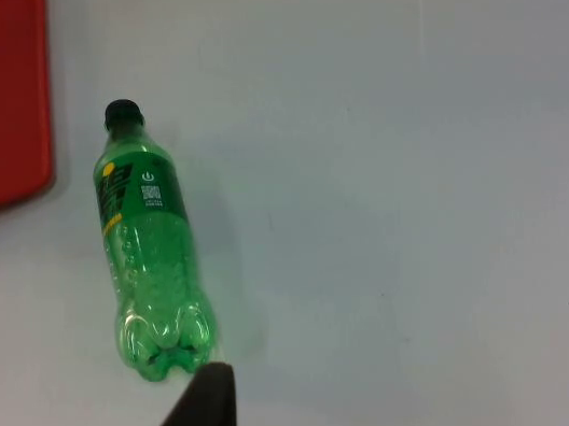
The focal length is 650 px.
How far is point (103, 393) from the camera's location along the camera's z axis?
0.417m

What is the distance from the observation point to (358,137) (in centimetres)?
57.1

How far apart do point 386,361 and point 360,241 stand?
3.97 inches

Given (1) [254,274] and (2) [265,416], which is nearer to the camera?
(2) [265,416]

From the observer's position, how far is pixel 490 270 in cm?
48.0

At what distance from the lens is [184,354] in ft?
1.316

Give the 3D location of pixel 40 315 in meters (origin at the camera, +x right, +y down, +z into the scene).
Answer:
(-0.170, 0.072, 0.454)

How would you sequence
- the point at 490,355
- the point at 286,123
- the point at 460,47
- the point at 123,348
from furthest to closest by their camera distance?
1. the point at 460,47
2. the point at 286,123
3. the point at 490,355
4. the point at 123,348

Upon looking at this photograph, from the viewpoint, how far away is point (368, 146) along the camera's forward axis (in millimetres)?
563

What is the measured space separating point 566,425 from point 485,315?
0.276 ft

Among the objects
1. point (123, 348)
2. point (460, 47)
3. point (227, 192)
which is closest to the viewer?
point (123, 348)

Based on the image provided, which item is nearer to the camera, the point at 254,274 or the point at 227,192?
the point at 254,274

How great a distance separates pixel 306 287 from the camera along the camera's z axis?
470mm

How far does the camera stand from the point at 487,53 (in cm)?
64.4

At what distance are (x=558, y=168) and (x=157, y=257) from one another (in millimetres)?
335

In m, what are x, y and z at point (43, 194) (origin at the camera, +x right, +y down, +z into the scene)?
(-0.195, -0.015, 0.528)

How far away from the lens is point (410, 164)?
1.801 feet

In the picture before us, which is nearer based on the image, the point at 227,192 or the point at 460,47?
the point at 227,192

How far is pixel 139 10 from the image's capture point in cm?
69.5

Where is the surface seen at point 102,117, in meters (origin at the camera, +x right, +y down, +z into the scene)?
(-0.163, -0.085, 0.587)

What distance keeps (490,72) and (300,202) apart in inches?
9.47

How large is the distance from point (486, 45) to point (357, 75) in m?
0.134

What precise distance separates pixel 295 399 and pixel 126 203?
0.564 ft
